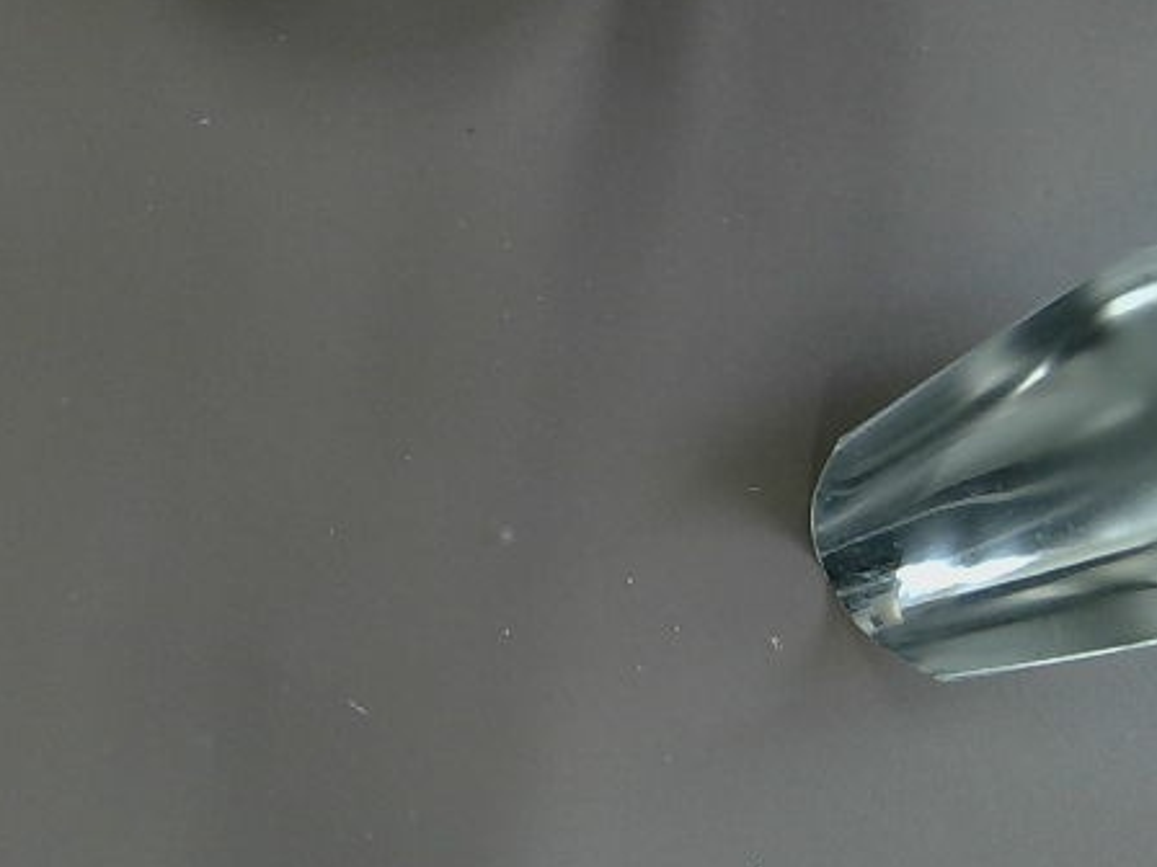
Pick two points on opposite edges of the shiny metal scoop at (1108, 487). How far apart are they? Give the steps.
Actual size ≈ 9.5 cm
Opposite edges: (1072, 288), (1138, 646)
Size in the image = sqrt((1138 - 1072)^2 + (646 - 288)^2) = 364 px
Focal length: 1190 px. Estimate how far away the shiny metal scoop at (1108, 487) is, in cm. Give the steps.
Distance from the camera = focal length * actual size / size in the image = 1190 * 9.5 / 364 = 31.1 cm
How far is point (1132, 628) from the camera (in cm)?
31.3
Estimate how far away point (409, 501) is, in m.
0.34
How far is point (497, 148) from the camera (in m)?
0.35
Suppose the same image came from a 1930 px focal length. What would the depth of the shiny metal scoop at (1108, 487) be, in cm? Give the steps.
Distance from the camera = focal length * actual size / size in the image = 1930 * 9.5 / 364 = 50.4 cm
